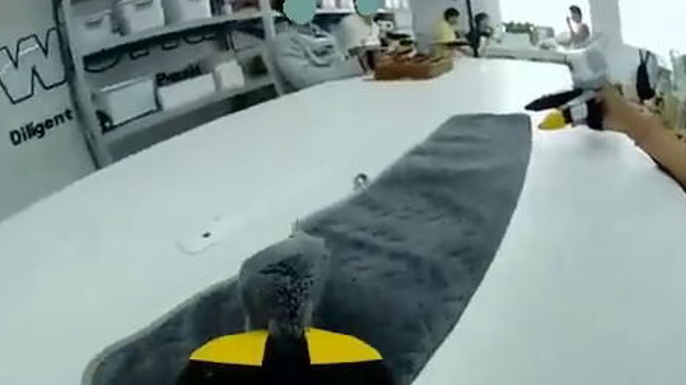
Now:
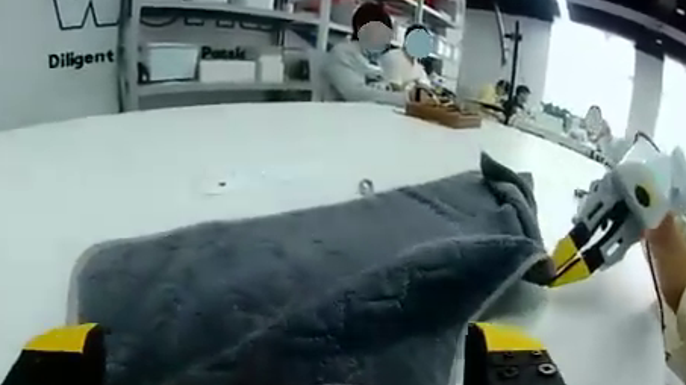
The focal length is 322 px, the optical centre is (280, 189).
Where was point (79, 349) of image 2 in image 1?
on the gripper
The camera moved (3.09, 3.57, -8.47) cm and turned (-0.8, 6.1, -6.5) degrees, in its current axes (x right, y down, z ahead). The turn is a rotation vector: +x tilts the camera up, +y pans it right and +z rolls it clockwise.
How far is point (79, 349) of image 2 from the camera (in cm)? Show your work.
In image 1: it moves with the camera, so can't triangulate
Depth by eye ≈ 7.8 cm
